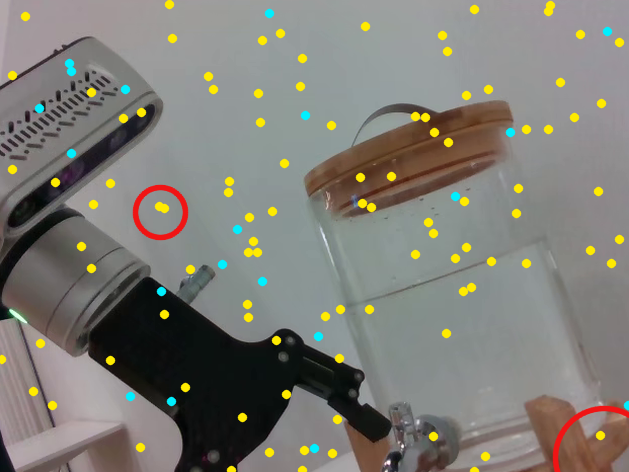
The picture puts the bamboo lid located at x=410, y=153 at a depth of 36 centimetres.
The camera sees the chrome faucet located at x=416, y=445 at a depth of 37 centimetres.
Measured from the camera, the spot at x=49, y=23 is 117 centimetres away.
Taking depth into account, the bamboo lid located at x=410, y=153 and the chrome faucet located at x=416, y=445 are 18 centimetres apart.
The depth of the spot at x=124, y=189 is 109 centimetres.
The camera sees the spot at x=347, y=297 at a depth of 41 centimetres.
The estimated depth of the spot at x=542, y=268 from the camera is 38 centimetres.
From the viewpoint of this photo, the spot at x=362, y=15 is 65 centimetres away.
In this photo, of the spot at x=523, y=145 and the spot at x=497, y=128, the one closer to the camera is the spot at x=497, y=128.
